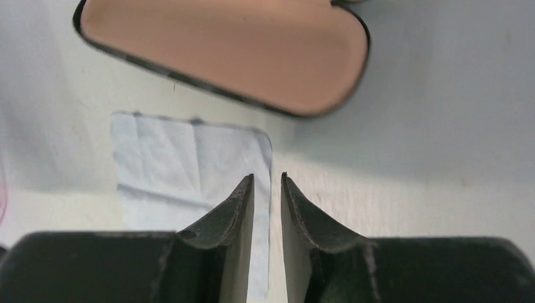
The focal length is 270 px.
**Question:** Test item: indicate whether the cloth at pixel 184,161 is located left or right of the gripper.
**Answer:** Left

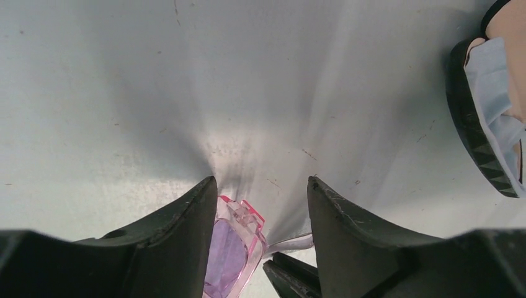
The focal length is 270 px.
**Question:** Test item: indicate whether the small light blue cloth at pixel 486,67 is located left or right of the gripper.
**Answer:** Right

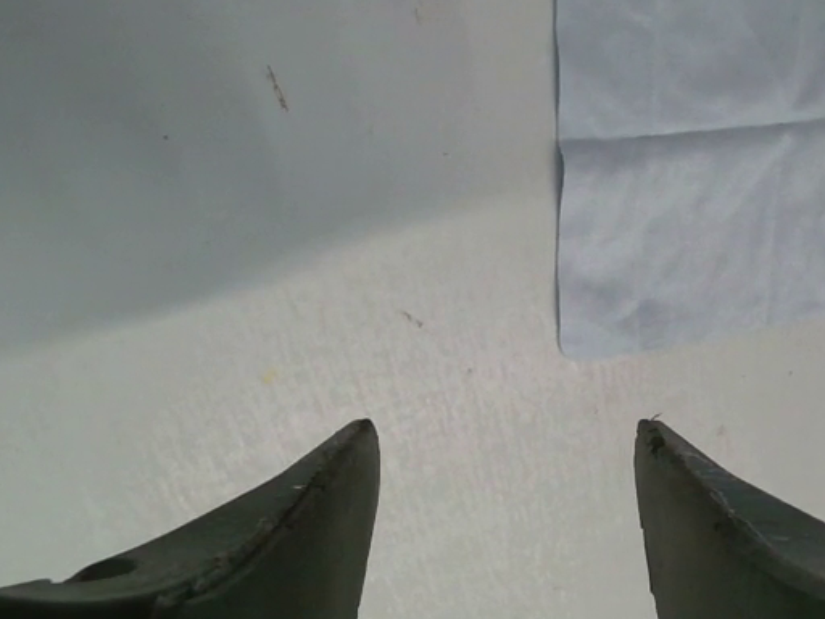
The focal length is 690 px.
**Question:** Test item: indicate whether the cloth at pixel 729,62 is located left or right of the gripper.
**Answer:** Right

